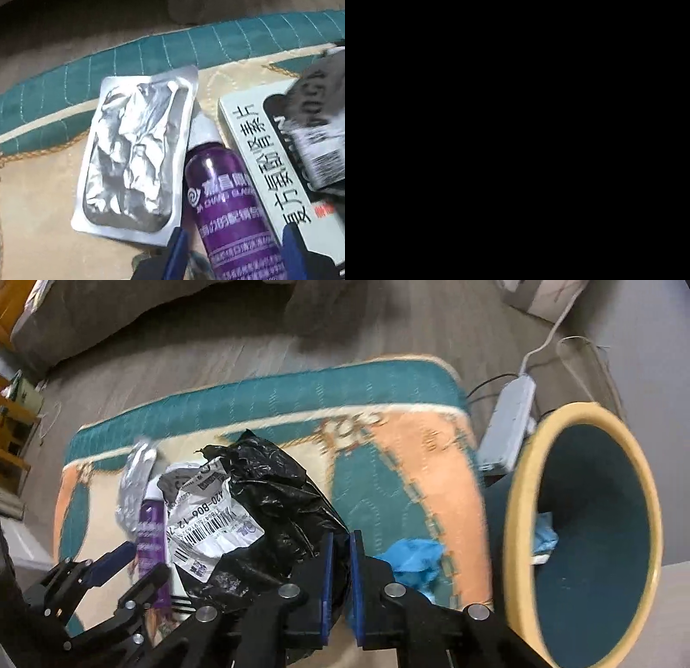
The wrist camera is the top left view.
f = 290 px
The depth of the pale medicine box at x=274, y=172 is 12.9 centimetres.
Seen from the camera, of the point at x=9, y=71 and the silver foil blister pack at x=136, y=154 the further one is the point at x=9, y=71.
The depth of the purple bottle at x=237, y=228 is 11.5 centimetres.
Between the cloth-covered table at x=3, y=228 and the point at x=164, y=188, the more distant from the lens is the cloth-covered table at x=3, y=228.
